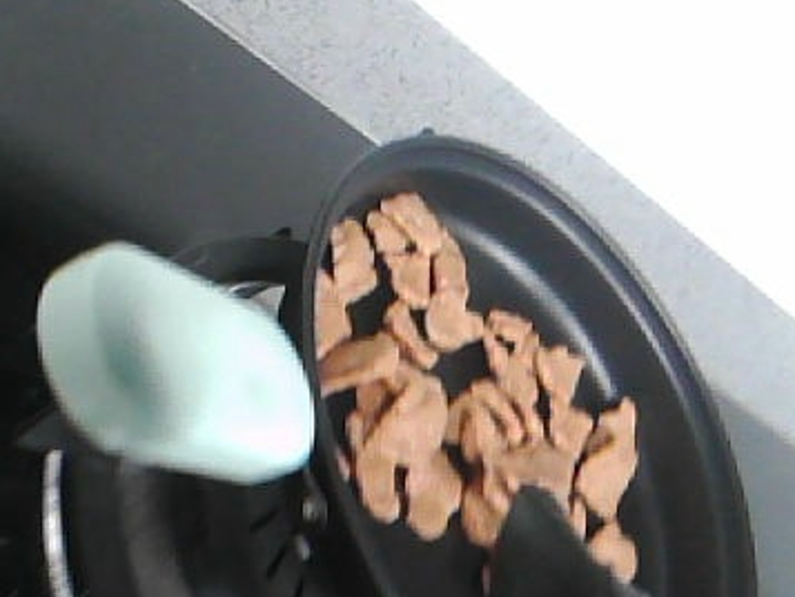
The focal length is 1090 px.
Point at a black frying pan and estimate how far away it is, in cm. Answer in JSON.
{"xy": [542, 261], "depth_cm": 32.8}
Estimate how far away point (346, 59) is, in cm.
44.0
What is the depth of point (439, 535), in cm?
26.1
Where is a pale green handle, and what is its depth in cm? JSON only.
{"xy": [170, 373], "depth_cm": 16.0}
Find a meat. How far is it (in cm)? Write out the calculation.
Pixel: (397, 321)
Endpoints: (390, 308), (428, 369)
Size in pixels = sqrt((428 - 390)^2 + (369 - 308)^2) = 72 px
Actual size: about 1.8 cm
Depth = focal length * actual size / size in pixels = 1090 * 1.8 / 72 = 27.2 cm
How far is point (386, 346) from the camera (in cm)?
26.5
